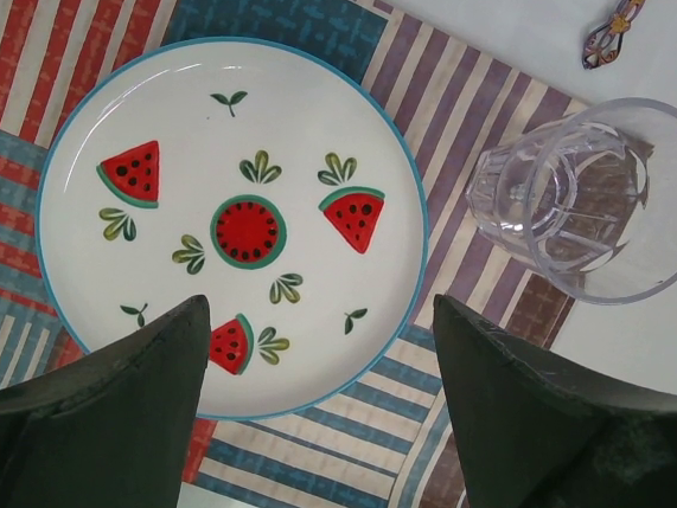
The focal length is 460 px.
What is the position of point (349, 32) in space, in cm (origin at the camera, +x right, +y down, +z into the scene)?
(0.6, -12.0, 24.8)

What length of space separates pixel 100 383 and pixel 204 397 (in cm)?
19.7

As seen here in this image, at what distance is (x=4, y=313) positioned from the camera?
257 mm

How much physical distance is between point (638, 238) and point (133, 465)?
23.9 centimetres

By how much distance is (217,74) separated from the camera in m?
0.236

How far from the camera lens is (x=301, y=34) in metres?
0.246

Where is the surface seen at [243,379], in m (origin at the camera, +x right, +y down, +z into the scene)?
(-0.056, 0.074, 0.270)

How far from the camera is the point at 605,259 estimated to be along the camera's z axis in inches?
9.40

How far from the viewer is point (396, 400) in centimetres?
29.2

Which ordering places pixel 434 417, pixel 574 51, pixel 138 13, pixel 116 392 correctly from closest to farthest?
pixel 116 392 < pixel 138 13 < pixel 574 51 < pixel 434 417

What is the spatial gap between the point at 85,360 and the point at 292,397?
0.187 m

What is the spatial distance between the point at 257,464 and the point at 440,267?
0.549 feet

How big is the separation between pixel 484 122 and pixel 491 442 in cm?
20.8

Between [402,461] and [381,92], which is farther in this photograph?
[402,461]

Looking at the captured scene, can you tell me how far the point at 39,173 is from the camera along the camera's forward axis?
0.810ft

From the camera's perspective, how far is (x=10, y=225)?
0.250 m

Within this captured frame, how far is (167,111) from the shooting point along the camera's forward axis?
0.238m

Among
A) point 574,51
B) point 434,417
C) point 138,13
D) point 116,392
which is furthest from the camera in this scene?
point 434,417

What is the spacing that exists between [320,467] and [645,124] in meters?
0.257

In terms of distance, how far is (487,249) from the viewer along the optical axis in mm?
280

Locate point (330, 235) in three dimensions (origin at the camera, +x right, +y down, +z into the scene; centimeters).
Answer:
(-0.5, -1.1, 26.1)

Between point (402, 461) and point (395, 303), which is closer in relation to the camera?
point (395, 303)
